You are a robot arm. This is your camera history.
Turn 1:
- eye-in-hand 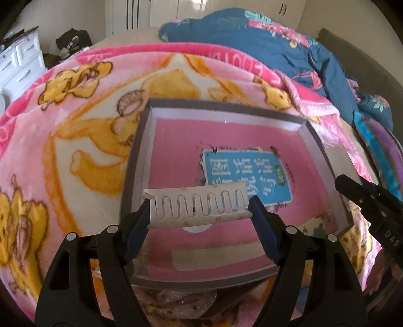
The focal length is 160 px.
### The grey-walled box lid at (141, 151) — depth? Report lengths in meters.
The grey-walled box lid at (141, 151) appears at a camera distance of 0.173 m.

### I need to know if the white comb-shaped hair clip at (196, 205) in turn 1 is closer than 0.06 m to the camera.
No.

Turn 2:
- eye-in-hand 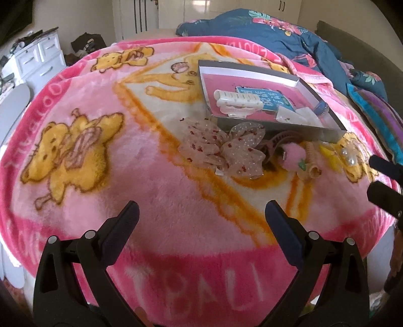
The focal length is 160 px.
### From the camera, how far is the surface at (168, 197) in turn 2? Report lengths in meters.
The picture puts the surface at (168, 197) in turn 2 at a depth of 0.151 m.

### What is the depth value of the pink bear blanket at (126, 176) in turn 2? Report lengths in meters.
Along the camera's viewing axis, the pink bear blanket at (126, 176) in turn 2 is 0.158 m out.

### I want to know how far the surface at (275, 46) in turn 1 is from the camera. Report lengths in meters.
The distance between the lens and the surface at (275, 46) in turn 1 is 0.332 m.

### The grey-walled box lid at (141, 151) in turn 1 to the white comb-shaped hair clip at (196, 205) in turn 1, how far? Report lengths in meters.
Taking depth into account, the grey-walled box lid at (141, 151) in turn 1 and the white comb-shaped hair clip at (196, 205) in turn 1 are 0.109 m apart.

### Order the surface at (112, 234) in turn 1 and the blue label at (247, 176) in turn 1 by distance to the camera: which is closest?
Between the blue label at (247, 176) in turn 1 and the surface at (112, 234) in turn 1, the nearer to the camera turns out to be the surface at (112, 234) in turn 1.

